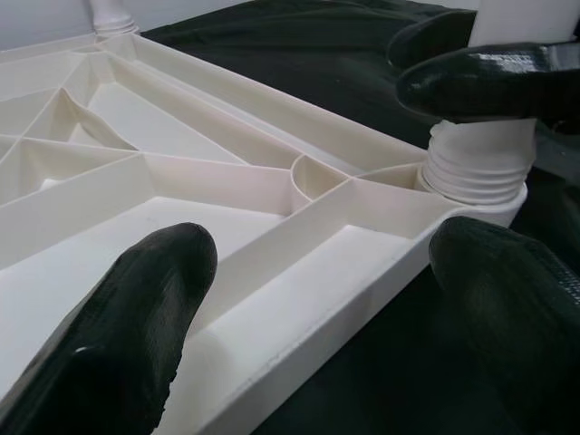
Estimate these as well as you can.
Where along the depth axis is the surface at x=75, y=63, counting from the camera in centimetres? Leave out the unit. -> 37
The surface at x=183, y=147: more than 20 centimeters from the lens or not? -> yes
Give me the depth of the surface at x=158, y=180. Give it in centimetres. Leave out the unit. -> 22
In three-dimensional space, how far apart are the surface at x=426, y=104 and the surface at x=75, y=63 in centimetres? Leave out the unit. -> 37
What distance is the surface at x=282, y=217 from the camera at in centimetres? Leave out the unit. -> 20
